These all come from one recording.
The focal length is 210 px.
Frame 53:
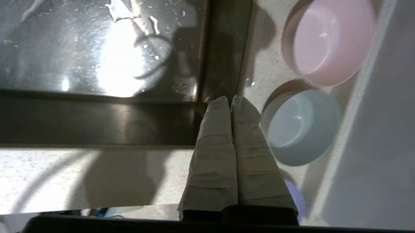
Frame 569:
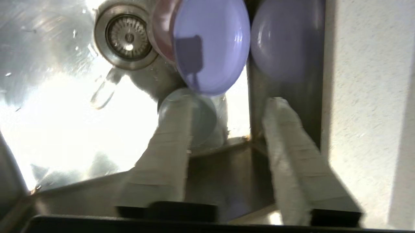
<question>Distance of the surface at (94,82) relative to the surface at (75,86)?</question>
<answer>1.3 inches.</answer>
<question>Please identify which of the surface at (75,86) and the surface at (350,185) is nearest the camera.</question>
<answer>The surface at (350,185).</answer>
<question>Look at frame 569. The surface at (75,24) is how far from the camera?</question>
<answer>14.3 inches.</answer>
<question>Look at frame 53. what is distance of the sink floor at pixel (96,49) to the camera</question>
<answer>17.3 inches.</answer>
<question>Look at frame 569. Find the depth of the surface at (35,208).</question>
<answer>14.4 inches.</answer>
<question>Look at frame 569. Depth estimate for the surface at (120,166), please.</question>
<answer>16.8 inches.</answer>
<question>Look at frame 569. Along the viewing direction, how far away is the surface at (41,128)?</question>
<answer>14.9 inches.</answer>
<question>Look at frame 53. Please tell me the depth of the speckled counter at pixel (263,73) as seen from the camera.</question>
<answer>12.4 inches.</answer>
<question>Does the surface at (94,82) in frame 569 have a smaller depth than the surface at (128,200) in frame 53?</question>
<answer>No.</answer>
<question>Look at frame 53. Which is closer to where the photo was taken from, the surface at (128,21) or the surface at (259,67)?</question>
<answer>The surface at (259,67).</answer>
